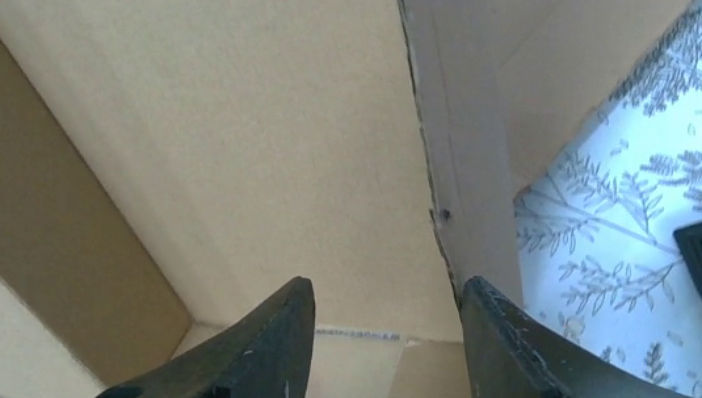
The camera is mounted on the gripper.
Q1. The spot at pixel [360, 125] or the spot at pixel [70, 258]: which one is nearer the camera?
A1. spot at pixel [360, 125]

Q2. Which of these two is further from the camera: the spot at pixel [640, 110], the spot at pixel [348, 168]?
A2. spot at pixel [640, 110]

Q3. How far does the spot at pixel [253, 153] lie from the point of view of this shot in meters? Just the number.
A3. 0.207

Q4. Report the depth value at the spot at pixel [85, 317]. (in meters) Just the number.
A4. 0.243

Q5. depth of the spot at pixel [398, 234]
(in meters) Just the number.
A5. 0.215

